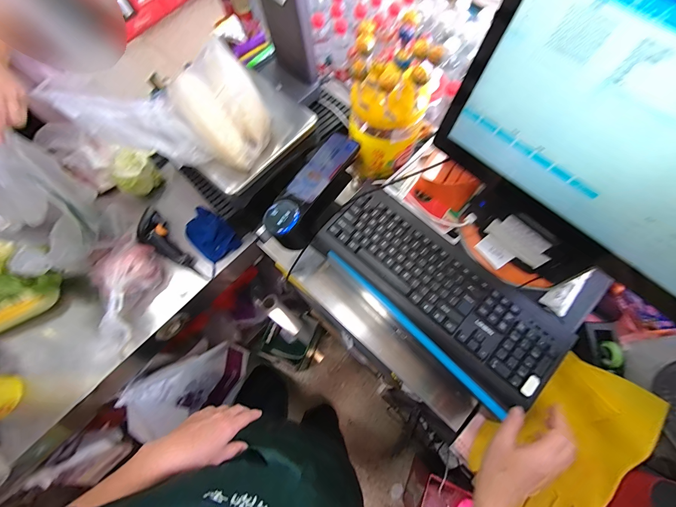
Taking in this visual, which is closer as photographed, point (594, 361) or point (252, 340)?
point (594, 361)

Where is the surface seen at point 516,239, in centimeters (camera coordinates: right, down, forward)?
(28.5, -2.2, 49.1)

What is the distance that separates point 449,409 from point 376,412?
2.223ft

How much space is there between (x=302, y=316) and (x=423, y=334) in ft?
2.54

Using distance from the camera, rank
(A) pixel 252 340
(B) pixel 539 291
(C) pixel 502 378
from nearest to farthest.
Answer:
1. (C) pixel 502 378
2. (B) pixel 539 291
3. (A) pixel 252 340

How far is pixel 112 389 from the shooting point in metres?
0.69

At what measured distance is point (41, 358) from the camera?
27.08 inches

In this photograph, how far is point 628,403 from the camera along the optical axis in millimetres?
500

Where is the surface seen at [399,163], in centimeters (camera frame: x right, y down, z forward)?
(12.5, -18.5, 62.7)

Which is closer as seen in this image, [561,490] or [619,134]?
[619,134]

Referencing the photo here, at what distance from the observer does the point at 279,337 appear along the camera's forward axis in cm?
131.7

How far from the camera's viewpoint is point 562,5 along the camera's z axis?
0.911ft

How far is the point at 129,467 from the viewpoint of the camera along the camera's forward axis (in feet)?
1.20

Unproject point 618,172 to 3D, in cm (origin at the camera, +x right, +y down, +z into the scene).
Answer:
(28.9, -8.4, 31.6)

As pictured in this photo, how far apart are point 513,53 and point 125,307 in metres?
0.81

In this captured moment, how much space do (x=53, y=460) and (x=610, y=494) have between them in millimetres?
1156

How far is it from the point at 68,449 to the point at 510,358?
3.436 ft

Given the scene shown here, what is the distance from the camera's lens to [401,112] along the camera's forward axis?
51.6 cm

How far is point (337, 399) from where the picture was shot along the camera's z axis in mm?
1354

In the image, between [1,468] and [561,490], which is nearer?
[561,490]

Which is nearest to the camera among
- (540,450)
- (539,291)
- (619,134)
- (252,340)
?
(619,134)

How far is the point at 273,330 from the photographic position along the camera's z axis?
1224 millimetres
